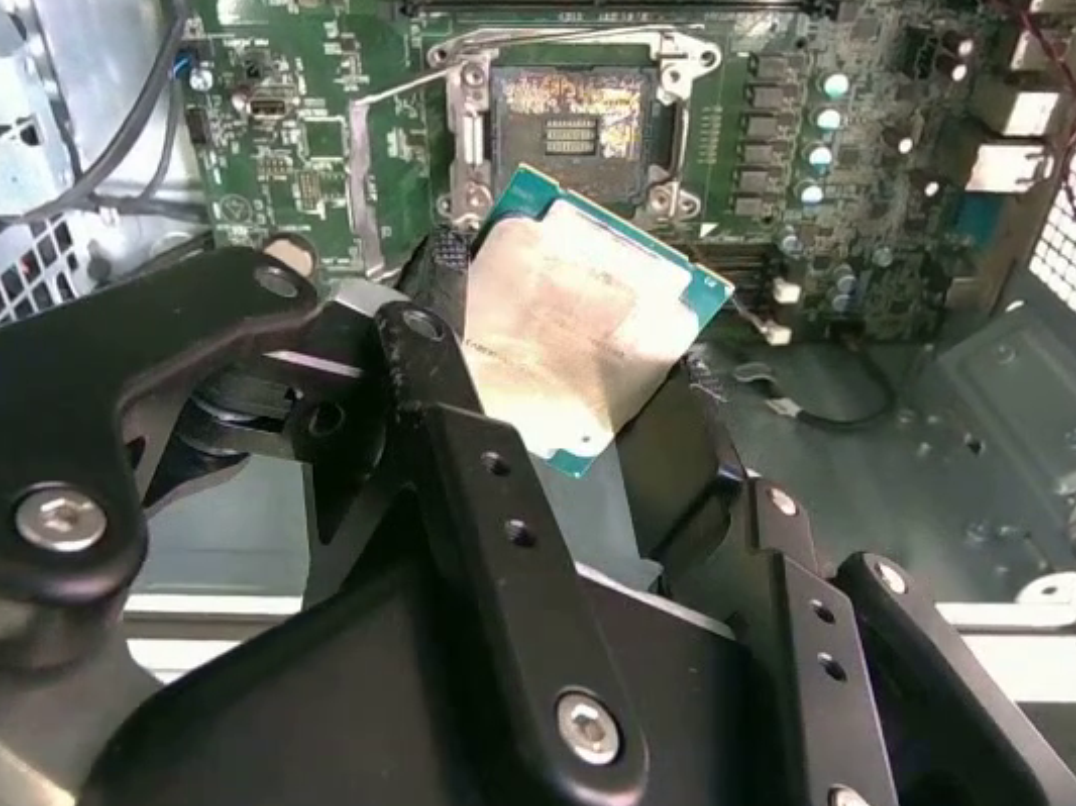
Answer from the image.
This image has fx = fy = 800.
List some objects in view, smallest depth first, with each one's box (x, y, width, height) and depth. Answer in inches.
- black cable: [795, 345, 103, 87]; 12.3 in
- black cable: [83, 196, 127, 28]; 13.1 in

